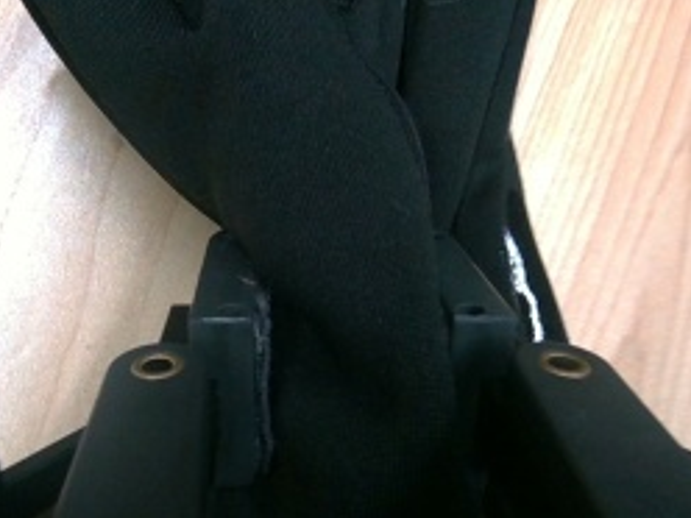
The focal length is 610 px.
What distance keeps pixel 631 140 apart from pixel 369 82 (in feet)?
0.29

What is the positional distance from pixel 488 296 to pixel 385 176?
22mm

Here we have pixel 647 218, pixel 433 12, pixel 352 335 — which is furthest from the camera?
pixel 647 218

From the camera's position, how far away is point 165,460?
0.06m

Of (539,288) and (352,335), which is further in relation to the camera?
(539,288)

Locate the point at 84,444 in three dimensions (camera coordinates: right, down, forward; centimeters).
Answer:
(-2.7, 1.9, 5.9)

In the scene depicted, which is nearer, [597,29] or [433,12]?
[433,12]

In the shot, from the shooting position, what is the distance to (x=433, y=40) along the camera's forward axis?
0.350 feet

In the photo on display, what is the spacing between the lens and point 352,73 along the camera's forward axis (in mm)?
87

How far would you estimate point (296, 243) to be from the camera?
0.279 feet

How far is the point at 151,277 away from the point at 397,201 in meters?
0.05

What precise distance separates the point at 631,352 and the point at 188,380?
101mm

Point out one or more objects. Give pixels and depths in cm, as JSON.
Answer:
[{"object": "black fabric", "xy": [349, 199], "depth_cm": 8.5}]

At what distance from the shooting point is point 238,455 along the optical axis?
0.08 m

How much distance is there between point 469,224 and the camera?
0.385 ft

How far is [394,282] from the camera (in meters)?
0.08

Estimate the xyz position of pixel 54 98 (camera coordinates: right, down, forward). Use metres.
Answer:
(-0.058, -0.032, 0.116)

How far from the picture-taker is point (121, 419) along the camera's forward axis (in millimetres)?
63
